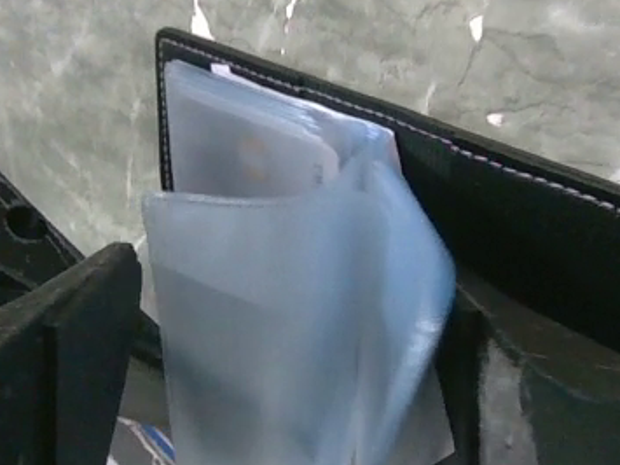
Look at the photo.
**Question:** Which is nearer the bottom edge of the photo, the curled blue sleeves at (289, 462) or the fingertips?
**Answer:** The curled blue sleeves at (289, 462) is closer to the bottom edge than the fingertips.

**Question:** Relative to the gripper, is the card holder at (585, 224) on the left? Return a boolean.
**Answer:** false

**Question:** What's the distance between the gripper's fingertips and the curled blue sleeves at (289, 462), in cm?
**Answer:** Around 4.6 cm to the curled blue sleeves at (289, 462).

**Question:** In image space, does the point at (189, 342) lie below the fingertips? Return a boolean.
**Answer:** True.

